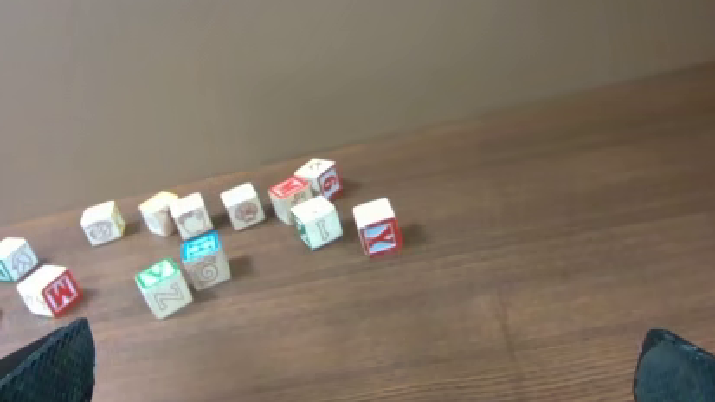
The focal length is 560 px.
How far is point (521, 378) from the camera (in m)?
0.305
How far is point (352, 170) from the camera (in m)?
0.581
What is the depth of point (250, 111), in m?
0.628
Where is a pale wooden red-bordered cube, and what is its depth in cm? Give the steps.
Position in the image: (376, 220)
Opposite edges: (370, 201), (385, 253)
Size in the image = √((385 − 370)² + (253 − 201)²) = 54 px
Physical size ≈ 4.2 cm
Depth = focal length × physical size ÷ size in the image = 560 × 4.2 ÷ 54 = 43.6 cm
